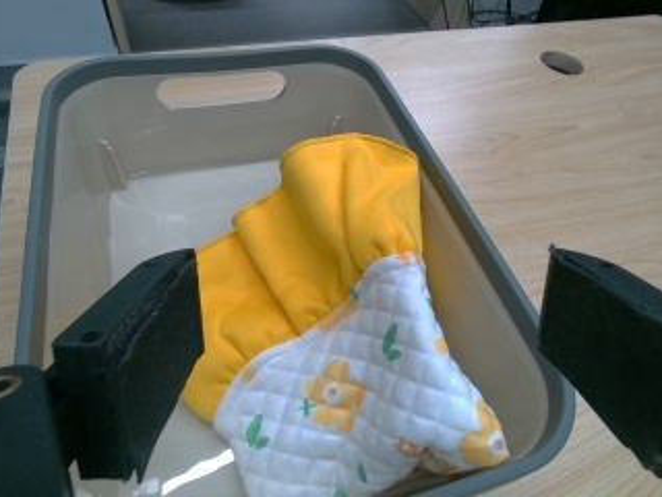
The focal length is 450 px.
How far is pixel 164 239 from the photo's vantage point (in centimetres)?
29.2

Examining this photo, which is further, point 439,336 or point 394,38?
point 394,38

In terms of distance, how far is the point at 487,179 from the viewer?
1.208 feet

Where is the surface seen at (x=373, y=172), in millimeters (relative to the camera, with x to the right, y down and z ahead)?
(21, -37, 220)

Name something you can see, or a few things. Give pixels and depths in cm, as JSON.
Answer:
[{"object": "bin", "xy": [42, 208], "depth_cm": 19.3}]

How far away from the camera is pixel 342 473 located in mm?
192

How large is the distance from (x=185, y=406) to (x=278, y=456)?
0.206ft

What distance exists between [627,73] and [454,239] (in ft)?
1.421

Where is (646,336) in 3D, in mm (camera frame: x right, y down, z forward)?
(50, 14, 71)

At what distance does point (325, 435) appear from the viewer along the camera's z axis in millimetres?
195

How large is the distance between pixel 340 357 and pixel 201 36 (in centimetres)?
156.2

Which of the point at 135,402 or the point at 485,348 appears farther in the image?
the point at 485,348

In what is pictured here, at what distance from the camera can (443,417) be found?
16.5 cm

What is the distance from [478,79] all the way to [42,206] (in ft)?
1.354

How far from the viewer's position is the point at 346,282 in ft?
0.690

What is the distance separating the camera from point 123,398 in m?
0.065

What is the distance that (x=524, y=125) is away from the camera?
419 millimetres

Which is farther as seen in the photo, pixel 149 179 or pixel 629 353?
pixel 149 179
